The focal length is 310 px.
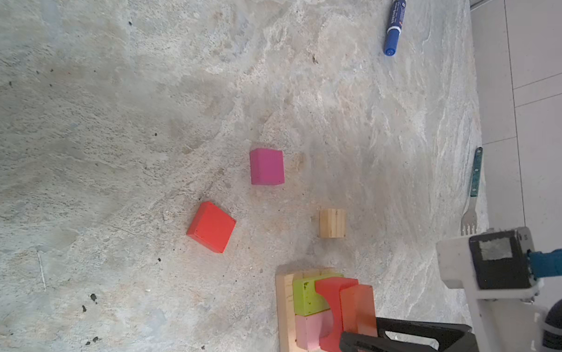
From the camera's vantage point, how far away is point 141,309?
21.5 cm

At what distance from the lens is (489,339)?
0.183 metres

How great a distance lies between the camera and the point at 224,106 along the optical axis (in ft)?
0.965

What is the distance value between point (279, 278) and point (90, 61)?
0.741ft

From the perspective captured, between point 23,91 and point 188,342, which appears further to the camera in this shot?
point 188,342

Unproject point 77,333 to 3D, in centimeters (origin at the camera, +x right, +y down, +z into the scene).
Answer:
(-13.4, 9.6, 18.7)

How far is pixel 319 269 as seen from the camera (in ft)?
1.053

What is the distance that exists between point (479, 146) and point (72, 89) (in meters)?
0.751

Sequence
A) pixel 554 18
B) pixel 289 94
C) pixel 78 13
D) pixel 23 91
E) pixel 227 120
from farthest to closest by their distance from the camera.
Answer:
1. pixel 554 18
2. pixel 289 94
3. pixel 227 120
4. pixel 78 13
5. pixel 23 91

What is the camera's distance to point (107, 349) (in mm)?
196

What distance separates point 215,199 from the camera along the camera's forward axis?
0.888 feet

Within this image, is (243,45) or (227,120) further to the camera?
(243,45)

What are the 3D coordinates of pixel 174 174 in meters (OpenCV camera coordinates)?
(-0.088, 0.000, 0.251)

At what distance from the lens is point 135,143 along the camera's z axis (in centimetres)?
23.5

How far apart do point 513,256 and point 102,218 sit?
0.850ft

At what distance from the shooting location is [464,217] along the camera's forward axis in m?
0.607

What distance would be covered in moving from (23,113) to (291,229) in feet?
0.769

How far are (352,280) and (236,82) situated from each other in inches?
8.07

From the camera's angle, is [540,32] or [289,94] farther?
[540,32]

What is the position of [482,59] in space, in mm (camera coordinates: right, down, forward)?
(458, -241, 783)

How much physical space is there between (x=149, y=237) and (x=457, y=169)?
58.5 cm

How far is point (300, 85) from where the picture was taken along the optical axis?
1.204 ft

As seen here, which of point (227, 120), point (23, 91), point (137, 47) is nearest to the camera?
point (23, 91)
